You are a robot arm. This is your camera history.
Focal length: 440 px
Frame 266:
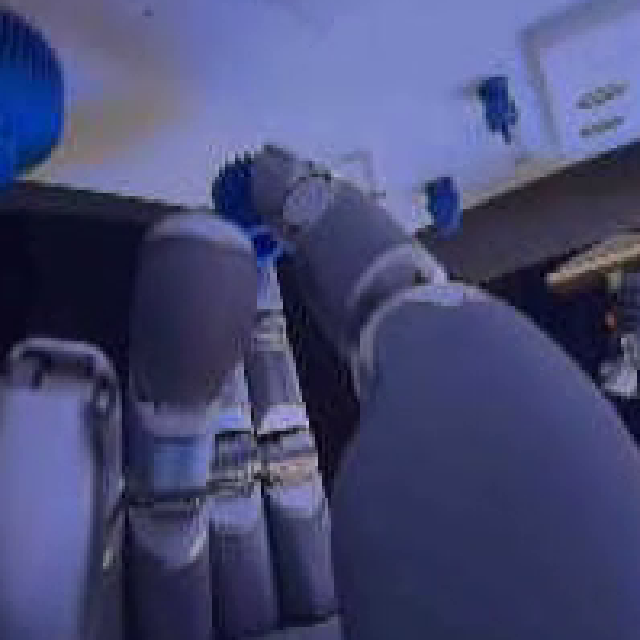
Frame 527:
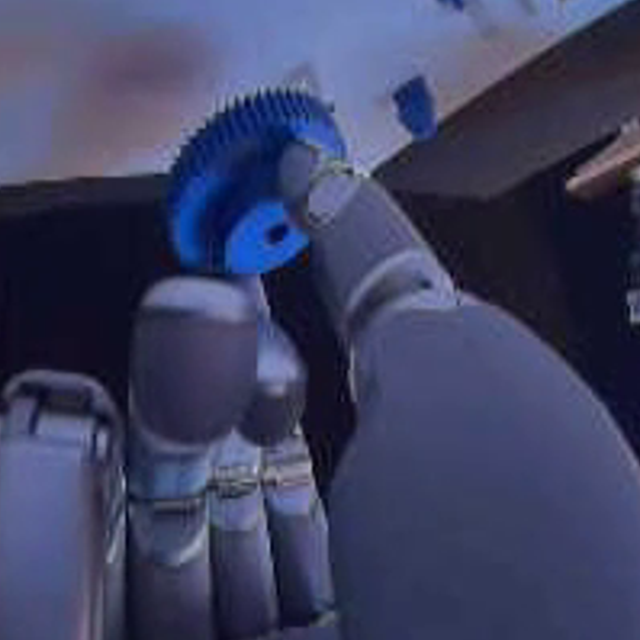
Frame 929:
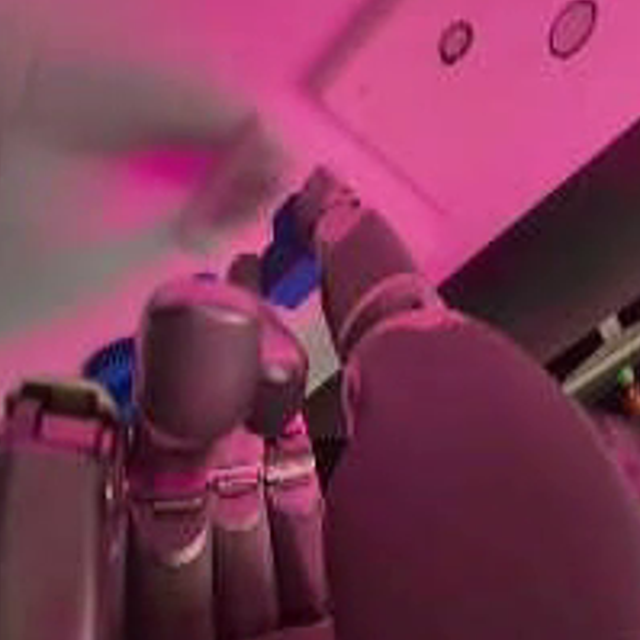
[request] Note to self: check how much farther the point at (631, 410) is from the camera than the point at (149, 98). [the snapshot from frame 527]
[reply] Roughly 2033mm farther from the camera.
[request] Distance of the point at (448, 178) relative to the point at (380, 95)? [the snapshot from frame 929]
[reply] 58mm
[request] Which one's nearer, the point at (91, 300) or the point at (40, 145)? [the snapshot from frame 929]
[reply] The point at (40, 145) is nearer.
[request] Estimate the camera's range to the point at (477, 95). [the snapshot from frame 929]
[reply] Approximately 142mm.
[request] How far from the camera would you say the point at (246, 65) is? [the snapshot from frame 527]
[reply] I'd say 158mm.
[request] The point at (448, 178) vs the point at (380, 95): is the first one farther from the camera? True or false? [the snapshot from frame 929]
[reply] True
